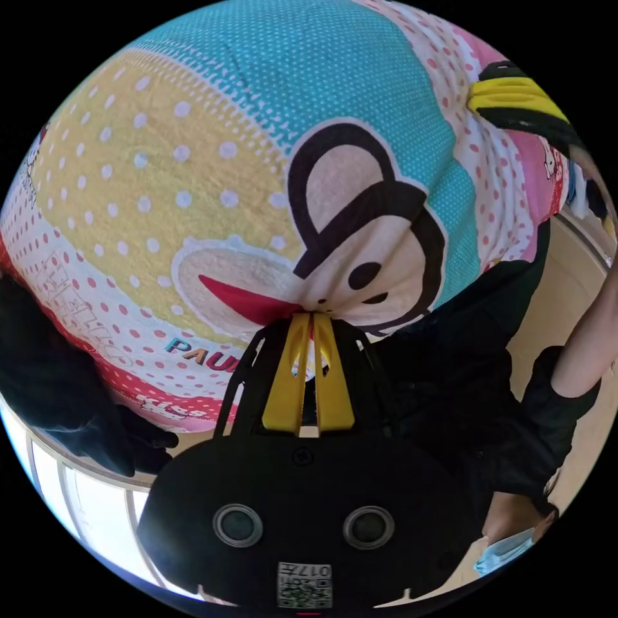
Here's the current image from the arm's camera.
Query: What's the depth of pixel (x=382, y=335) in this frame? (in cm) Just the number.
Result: 22.1
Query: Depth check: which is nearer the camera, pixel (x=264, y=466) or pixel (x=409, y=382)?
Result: pixel (x=264, y=466)
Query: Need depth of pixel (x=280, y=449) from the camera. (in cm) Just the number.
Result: 4.7
